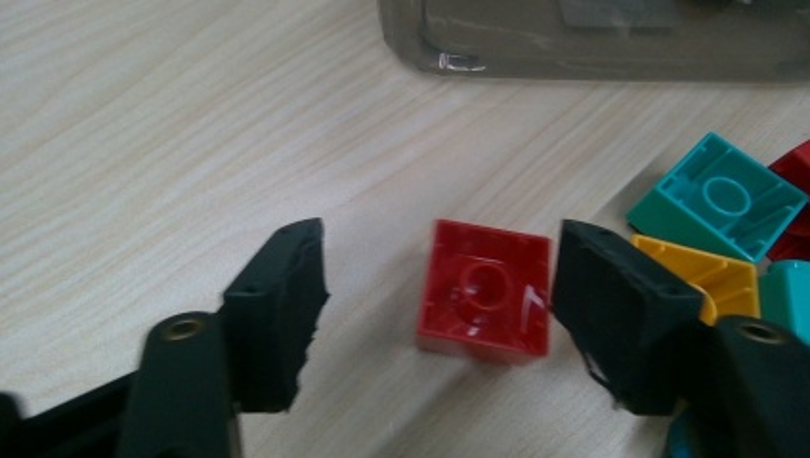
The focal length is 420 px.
For my lab report, what is the width of the red block located at (484, 302)? Answer: 3.2 cm
the depth at the red block located at (484, 302)? Answer: 11.3 cm
